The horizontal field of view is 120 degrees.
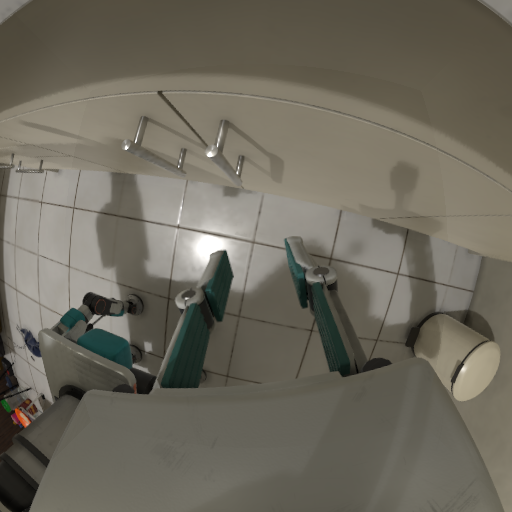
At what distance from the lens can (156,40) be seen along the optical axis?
90mm

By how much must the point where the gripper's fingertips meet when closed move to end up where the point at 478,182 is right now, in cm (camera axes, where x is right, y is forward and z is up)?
(22.2, -0.7, 8.3)

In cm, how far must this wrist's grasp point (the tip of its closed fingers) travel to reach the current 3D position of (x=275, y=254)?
73.6

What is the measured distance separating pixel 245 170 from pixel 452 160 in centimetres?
35.7

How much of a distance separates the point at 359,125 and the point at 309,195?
0.43 m

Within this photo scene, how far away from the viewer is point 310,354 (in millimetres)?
945

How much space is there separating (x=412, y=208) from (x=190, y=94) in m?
0.42

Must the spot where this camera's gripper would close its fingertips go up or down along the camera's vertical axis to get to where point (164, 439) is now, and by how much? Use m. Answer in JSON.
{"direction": "down", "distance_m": 0.030}

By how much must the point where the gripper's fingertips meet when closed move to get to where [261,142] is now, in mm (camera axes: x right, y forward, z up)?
(5, 90, 140)

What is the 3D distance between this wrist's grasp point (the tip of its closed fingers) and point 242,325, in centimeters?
82.4

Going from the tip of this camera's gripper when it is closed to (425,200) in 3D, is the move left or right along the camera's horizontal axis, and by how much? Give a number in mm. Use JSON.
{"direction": "right", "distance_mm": 261}

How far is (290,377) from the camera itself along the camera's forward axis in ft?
3.17

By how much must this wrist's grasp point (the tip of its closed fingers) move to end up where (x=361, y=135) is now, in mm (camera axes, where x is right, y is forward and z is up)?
(88, 5, 112)

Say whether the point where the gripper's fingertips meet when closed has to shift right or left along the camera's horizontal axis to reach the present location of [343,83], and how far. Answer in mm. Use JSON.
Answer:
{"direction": "right", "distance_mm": 50}

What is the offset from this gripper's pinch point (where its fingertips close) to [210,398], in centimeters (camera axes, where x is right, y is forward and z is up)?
(-1.2, -12.3, -2.4)

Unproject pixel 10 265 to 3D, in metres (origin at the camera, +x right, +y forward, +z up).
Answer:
(-1.638, 1.041, -0.063)

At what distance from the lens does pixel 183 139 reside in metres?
0.29

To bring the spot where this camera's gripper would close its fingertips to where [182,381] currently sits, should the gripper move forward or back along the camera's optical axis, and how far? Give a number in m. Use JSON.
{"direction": "back", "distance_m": 0.087}

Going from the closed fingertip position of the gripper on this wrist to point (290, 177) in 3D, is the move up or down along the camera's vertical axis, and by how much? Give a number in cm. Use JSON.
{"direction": "up", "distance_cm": 15.2}

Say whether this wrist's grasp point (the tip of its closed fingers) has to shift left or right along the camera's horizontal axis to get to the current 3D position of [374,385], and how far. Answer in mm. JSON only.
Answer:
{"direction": "right", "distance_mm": 24}
